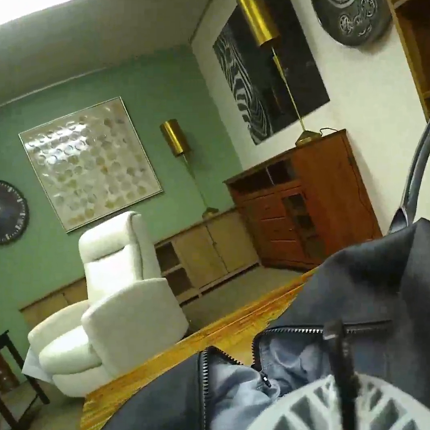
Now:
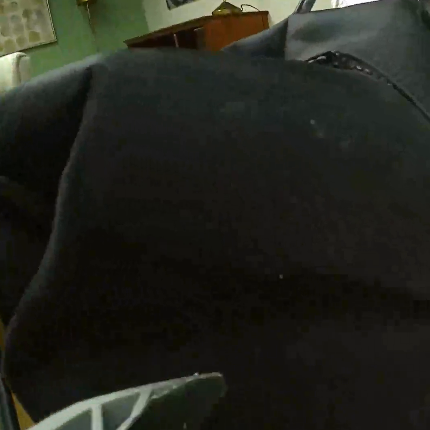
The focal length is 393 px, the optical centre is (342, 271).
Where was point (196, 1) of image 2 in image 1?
[278, 132]
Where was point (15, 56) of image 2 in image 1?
[128, 214]
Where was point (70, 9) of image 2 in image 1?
[168, 160]
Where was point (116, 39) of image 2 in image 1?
[215, 180]
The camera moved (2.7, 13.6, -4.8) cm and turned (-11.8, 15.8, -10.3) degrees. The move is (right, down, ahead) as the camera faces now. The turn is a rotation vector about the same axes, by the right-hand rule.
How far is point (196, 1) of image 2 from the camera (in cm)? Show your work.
Match in image 1: (278, 132)
Lens distortion: too large to triangulate
Depth ≈ 281.2 cm
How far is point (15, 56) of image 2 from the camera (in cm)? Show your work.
Match in image 1: (128, 214)
Lens distortion: too large to triangulate
Depth ≈ 195.7 cm
